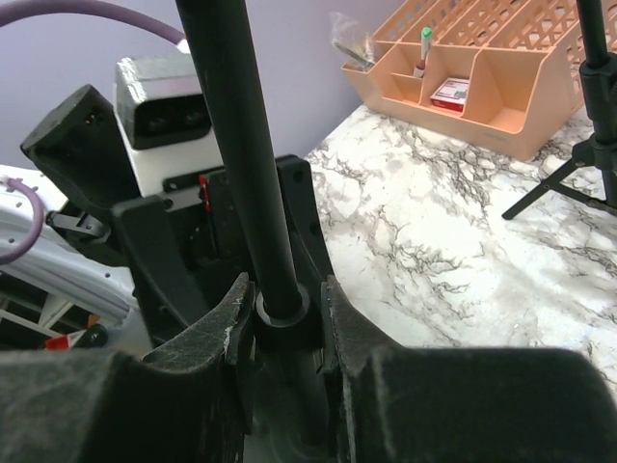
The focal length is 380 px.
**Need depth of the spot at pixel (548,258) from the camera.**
That's 333 mm.

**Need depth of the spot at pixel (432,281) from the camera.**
That's 391 mm.

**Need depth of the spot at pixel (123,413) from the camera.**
That's 42 mm.

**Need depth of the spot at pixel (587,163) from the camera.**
That's 278 mm.

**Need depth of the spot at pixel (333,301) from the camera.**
That's 112 mm.

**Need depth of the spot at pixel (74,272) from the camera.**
That's 426 mm.

